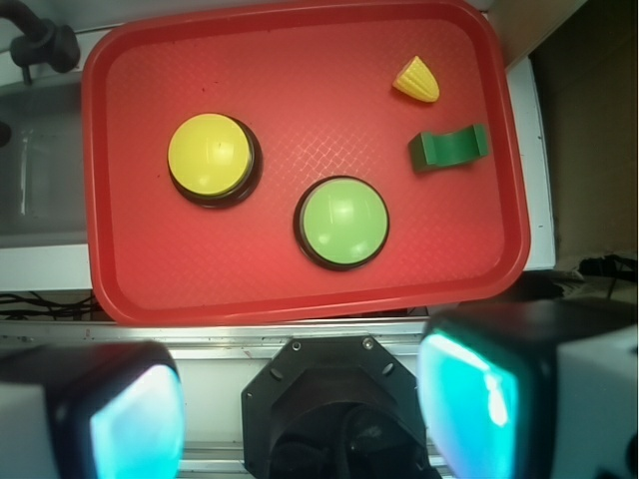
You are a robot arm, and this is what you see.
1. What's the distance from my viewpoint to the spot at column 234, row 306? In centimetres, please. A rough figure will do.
30
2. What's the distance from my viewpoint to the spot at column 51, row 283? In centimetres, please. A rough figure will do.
31
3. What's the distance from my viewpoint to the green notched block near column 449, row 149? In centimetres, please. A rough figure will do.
30
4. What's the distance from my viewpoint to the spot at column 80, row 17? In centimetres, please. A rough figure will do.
32
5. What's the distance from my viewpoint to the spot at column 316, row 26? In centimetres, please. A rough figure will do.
32
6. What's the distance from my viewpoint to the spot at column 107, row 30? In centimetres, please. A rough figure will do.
33
